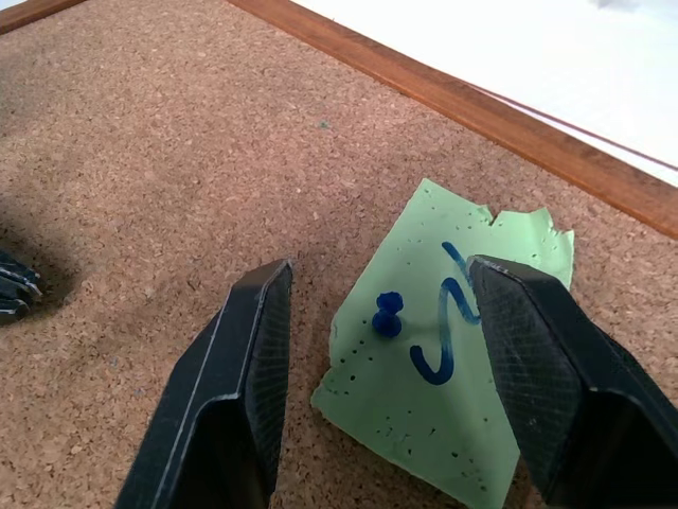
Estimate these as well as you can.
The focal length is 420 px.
**Question:** So how far away from us is pixel (91,126) in this picture? Round it.
**Answer:** Approximately 16 cm.

**Question:** So how far away from us is the note @ (456,339) in this picture? Round it.
**Answer:** Approximately 11 cm.

**Question:** So how far away from us is the pin @ (387,315) in this picture? Round it.
**Answer:** Approximately 11 cm.

**Question:** So how far away from us is pixel (83,257) in this picture? Round it.
**Answer:** Approximately 13 cm.

